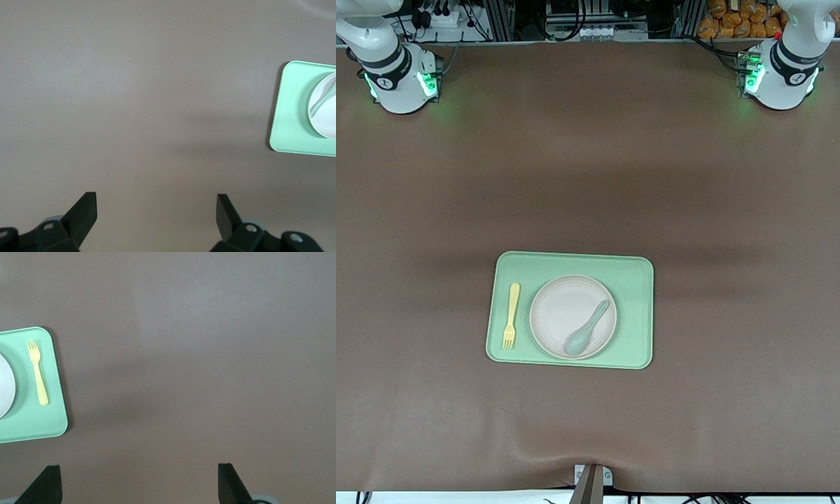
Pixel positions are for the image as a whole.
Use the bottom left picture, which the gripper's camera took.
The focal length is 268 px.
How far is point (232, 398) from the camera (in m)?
0.628
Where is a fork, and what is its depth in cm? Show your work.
Pixel: (38, 380)
Edges: (32, 340), (45, 405)
Span in the image = √((45 - 32)² + (405 - 340)²) = 66 px
Actual span ≈ 15.7 cm
Depth = focal length · actual span / span in the image = 268 · 15.7 / 66 = 63.8 cm
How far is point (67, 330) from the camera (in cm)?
61.8
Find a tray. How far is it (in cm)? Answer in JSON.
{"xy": [56, 404], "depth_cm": 64.1}
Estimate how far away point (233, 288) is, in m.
0.591
